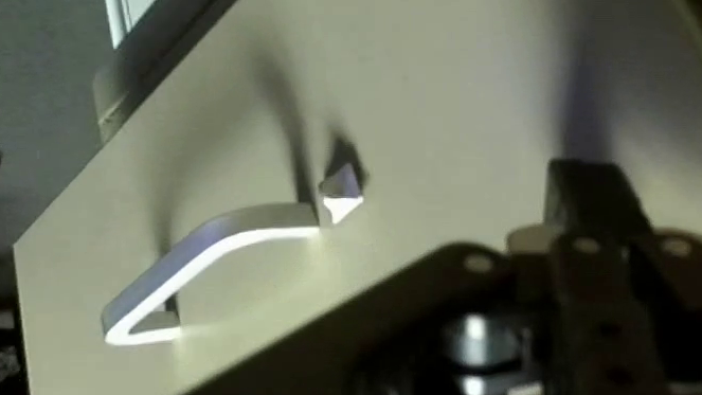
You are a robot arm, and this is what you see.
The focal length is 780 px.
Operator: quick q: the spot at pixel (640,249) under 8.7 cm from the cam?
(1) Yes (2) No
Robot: (2)
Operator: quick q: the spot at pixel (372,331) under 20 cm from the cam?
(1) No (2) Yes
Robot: (2)
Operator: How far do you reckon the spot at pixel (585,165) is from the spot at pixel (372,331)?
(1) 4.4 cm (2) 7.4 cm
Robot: (2)
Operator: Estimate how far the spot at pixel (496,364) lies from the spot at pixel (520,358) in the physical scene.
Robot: 0.4 cm.
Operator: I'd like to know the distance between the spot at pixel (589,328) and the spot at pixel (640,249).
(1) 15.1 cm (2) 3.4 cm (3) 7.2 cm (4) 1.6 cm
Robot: (2)
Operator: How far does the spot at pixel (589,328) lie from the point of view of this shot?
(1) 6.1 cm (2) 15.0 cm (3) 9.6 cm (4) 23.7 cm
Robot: (3)
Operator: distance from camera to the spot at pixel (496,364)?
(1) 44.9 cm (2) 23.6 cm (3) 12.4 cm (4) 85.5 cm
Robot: (3)
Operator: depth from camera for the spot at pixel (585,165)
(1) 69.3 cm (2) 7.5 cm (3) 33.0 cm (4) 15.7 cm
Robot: (4)
